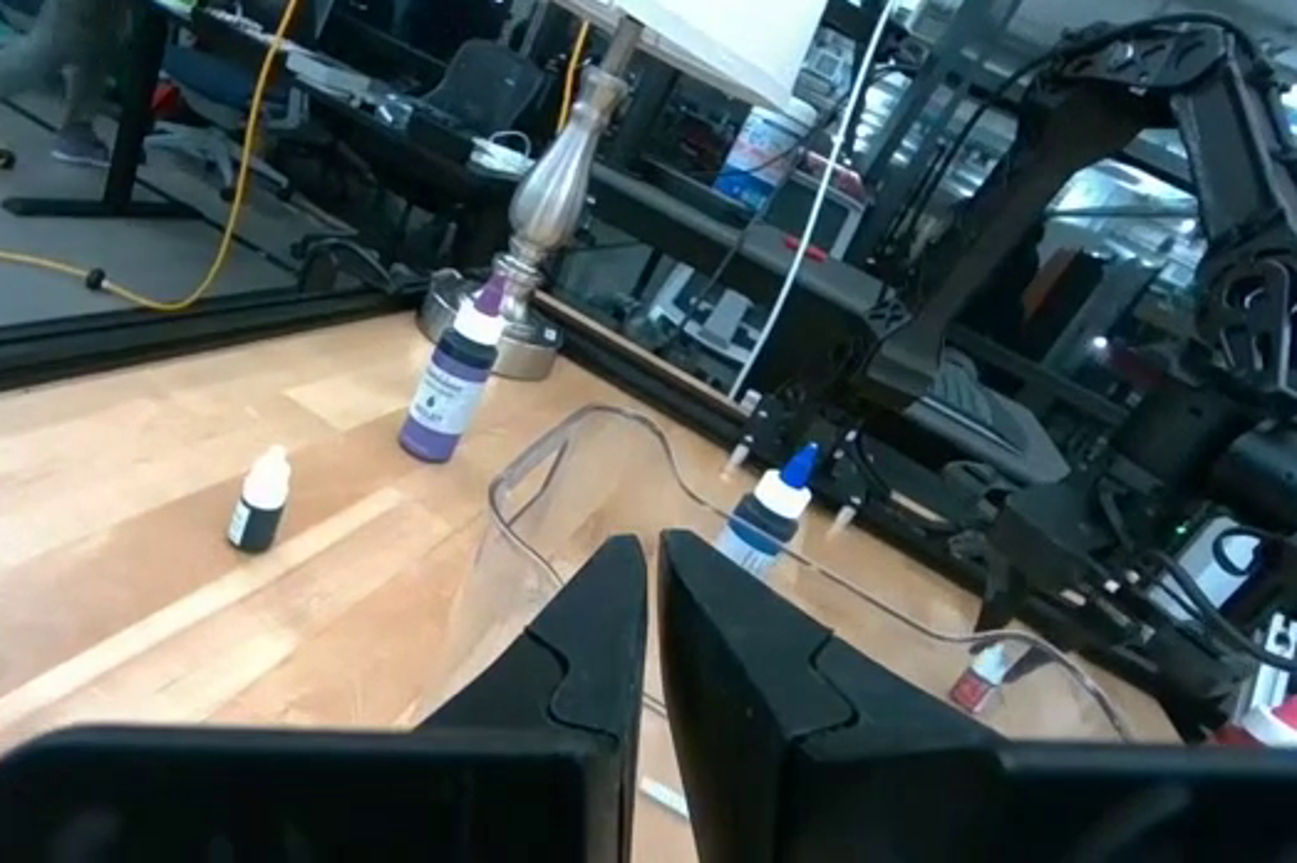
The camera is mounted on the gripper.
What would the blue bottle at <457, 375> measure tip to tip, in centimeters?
Roughly 12 centimeters
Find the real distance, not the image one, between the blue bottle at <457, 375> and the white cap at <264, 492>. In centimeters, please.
Roughly 15 centimeters
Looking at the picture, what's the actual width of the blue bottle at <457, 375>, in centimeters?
Roughly 3 centimeters
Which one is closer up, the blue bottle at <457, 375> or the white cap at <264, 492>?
The white cap
